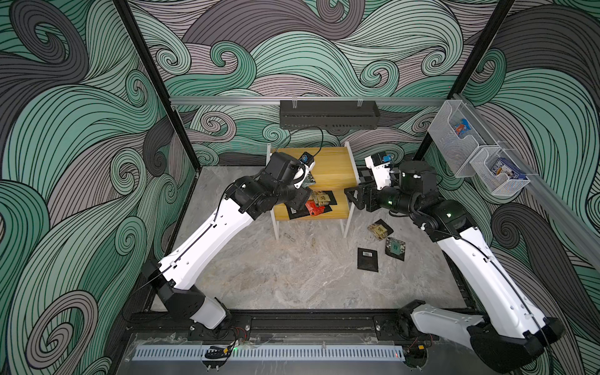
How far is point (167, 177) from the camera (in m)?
1.005
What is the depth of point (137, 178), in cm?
80.9
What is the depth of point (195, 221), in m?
1.024
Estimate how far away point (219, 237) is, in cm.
42.8
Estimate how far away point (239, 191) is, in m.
0.461
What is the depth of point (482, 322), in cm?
47.5
